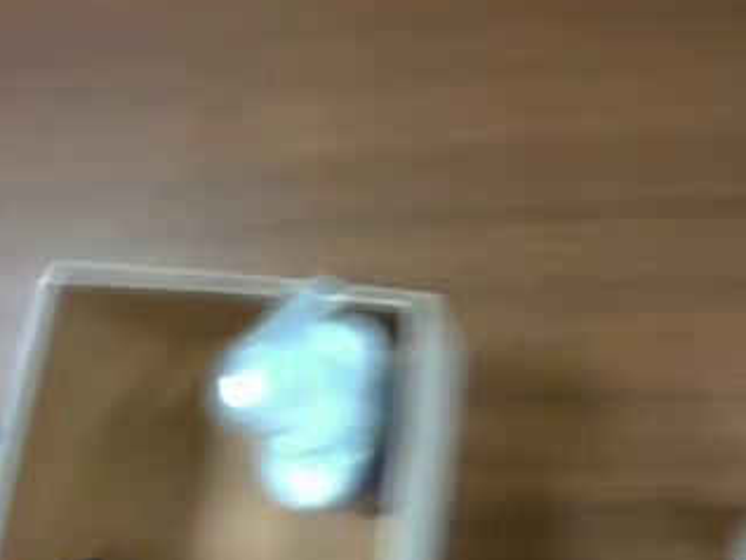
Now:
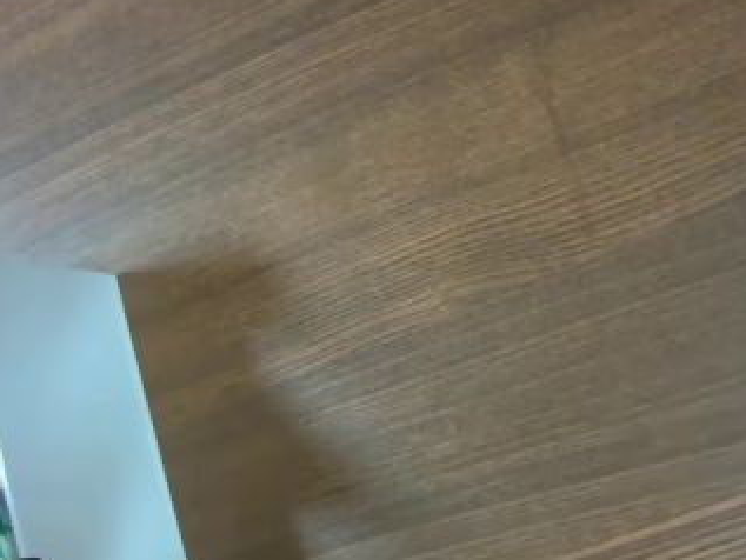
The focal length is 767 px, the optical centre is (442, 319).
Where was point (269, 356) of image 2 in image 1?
[568, 474]
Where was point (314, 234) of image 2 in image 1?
[649, 384]
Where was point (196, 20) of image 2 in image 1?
[603, 170]
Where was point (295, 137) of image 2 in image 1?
[659, 297]
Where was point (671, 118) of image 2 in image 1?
out of view
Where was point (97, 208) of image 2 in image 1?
[459, 287]
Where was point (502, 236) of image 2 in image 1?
out of view
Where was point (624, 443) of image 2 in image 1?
out of view
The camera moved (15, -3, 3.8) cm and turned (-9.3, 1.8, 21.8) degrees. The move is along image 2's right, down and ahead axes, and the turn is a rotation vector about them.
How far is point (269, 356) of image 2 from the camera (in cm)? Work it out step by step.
In image 1: (568, 474)
Lens distortion: small
Corrected for the turn = (568, 474) rotated by (9.3, -1.8, -21.8) degrees = (567, 298)
Shift in x = 567 − 269 = 298 px
Pixels from centre = 567 − 442 = 125 px
Depth = (focal length × move right − pixels from centre × move ahead) ÷ shift = (767 × 15 − 125 × 3.8) ÷ 298 = (11505 − 475) ÷ 298 = 11030 ÷ 298 = 37.0 cm
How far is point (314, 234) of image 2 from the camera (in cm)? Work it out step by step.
In image 1: (649, 384)
Lens distortion: small
Corrected for the turn = (649, 384) rotated by (9.3, -1.8, -21.8) degrees = (611, 185)
Shift in x = 611 − 314 = 297 px
Pixels from centre = 611 − 442 = 169 px
Depth = (focal length × move right − pixels from centre × move ahead) ÷ shift = (767 × 15 − 169 × 3.8) ÷ 297 = (11505 − 642.2) ÷ 297 = 10862.8 ÷ 297 = 36.6 cm
